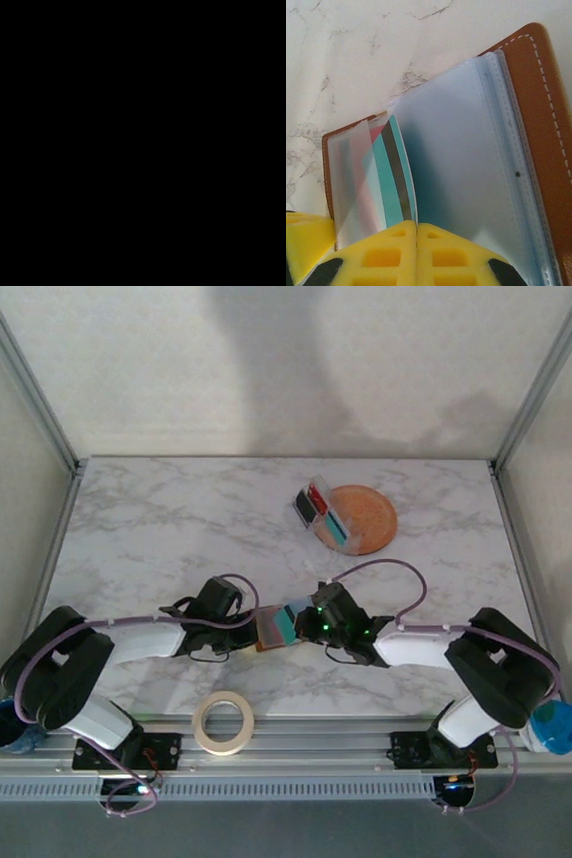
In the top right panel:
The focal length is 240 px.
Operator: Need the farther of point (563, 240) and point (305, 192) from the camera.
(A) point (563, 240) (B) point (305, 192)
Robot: B
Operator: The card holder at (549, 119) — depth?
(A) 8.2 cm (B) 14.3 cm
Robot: A
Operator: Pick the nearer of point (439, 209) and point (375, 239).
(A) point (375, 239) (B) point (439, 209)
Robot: A
